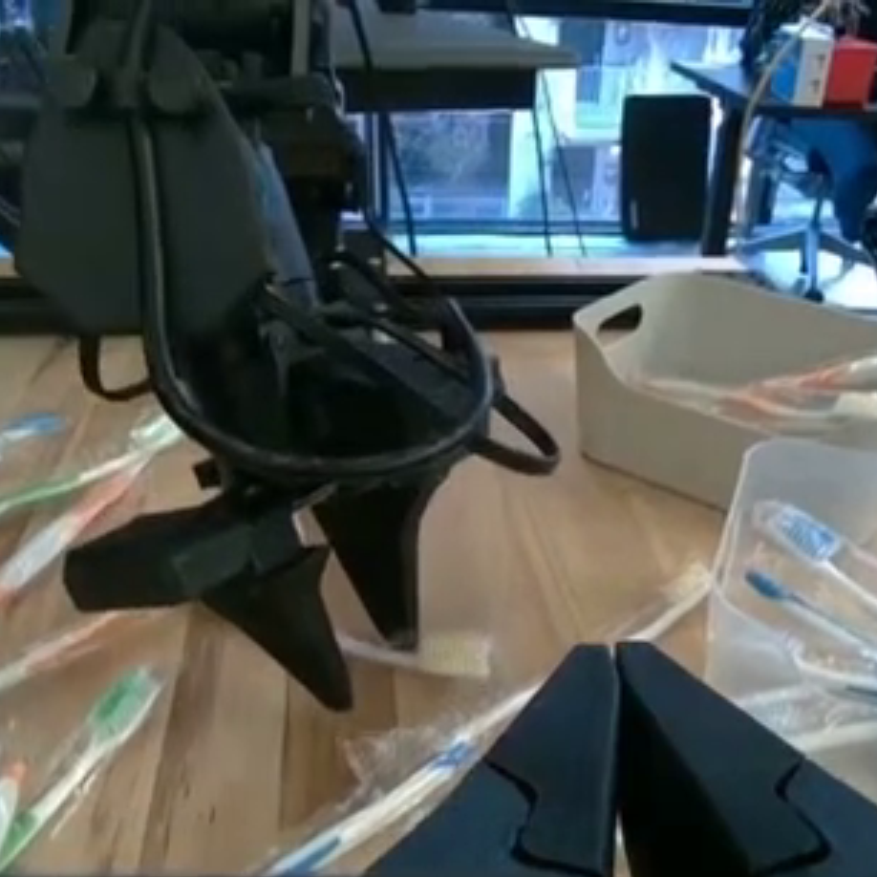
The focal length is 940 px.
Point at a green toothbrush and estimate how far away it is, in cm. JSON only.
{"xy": [127, 700], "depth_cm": 35.7}
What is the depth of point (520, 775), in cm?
7.2
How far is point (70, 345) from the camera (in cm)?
64.0
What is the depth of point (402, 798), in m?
0.324
